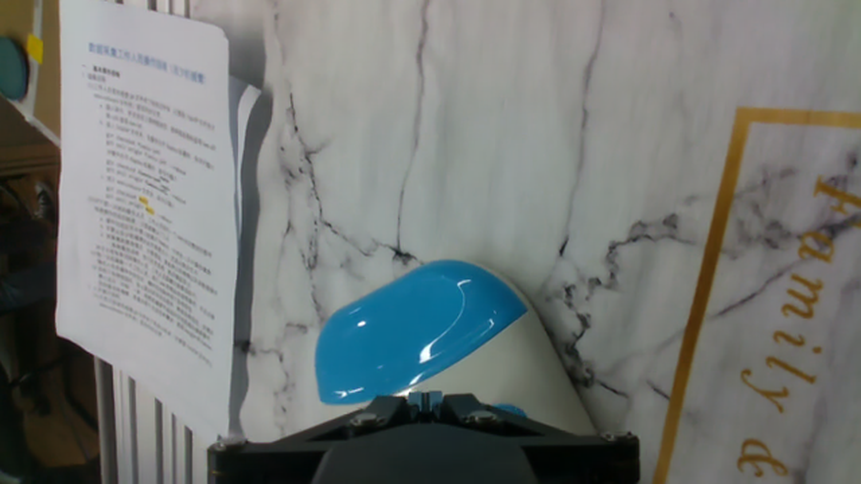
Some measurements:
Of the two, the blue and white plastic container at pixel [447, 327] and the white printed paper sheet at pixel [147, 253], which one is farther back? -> the white printed paper sheet
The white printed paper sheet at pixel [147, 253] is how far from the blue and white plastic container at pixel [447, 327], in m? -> About 0.297 m, straight-line.
